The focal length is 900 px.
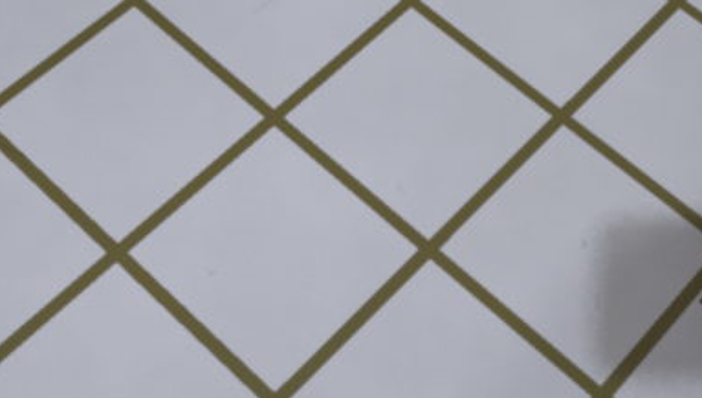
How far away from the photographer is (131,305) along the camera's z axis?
0.640ft

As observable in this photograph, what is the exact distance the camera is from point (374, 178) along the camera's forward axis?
21.2 centimetres

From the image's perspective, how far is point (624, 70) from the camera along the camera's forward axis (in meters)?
0.230

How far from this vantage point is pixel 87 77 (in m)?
0.221
